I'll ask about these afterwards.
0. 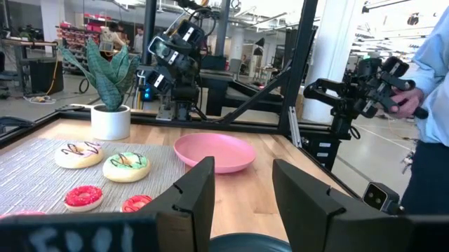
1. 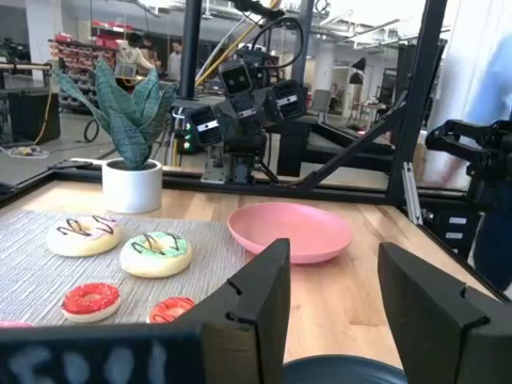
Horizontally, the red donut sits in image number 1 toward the left.
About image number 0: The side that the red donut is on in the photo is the left.
